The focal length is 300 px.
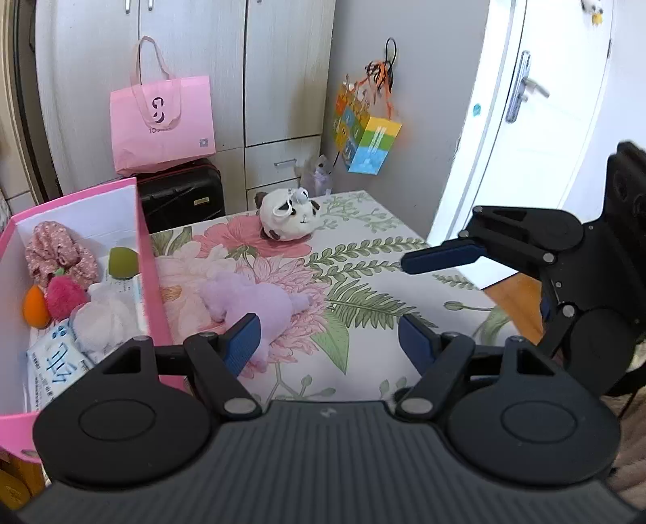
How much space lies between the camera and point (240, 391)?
6.6 centimetres

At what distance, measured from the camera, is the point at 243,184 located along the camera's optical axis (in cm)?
114.0

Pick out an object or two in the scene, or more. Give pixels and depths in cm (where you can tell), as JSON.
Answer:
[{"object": "floral-print desk", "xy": [363, 282], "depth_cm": 37.7}, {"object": "fuzzy white pouf", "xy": [103, 318], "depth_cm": 22.7}, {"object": "green sponge egg", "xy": [123, 262], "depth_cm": 31.3}, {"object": "orange sponge egg", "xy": [35, 308]}, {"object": "open pink cardboard box", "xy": [149, 257]}, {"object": "fluffy magenta ball", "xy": [65, 296]}]

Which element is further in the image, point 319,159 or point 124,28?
point 319,159

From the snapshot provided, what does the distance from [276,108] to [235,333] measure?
1.063 m

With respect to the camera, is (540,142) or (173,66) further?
(540,142)

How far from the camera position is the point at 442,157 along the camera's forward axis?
0.717 metres

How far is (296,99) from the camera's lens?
103.7 cm

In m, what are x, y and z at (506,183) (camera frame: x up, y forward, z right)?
(0.211, 0.837, 0.587)

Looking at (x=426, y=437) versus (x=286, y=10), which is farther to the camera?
(x=286, y=10)

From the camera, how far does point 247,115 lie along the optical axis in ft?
3.181

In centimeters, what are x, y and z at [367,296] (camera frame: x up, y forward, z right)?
(-5.8, 36.0, 5.0)

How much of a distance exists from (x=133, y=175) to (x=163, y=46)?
410 millimetres

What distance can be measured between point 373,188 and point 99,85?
0.967m

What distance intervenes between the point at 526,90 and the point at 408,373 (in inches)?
31.68

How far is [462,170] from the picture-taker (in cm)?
72.1

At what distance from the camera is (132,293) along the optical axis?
0.923 ft

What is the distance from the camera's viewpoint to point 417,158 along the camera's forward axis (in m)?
0.795
